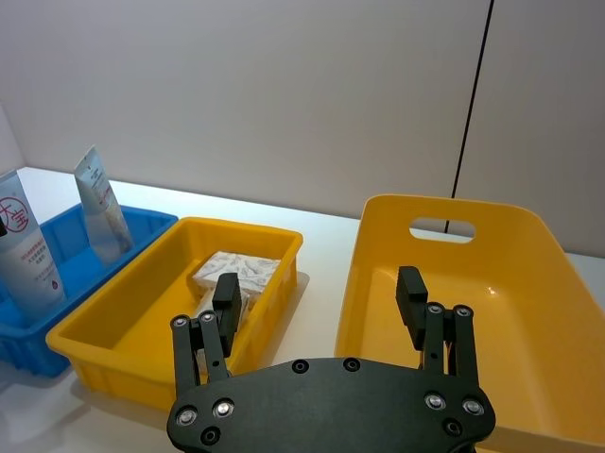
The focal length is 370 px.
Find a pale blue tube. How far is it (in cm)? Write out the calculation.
Location: (100, 203)
Edge pixels: (83, 212), (116, 200)
Span in pixels = sqrt((116 - 83)^2 + (212 - 200)^2) = 35 px
True span: about 4.0 cm
Depth = focal length * true span / span in pixels = 370 * 4.0 / 35 = 42.3 cm
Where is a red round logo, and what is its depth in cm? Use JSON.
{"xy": [13, 215], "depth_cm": 37.2}
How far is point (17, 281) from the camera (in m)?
0.39
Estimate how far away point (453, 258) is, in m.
0.48
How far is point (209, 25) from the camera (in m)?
0.54
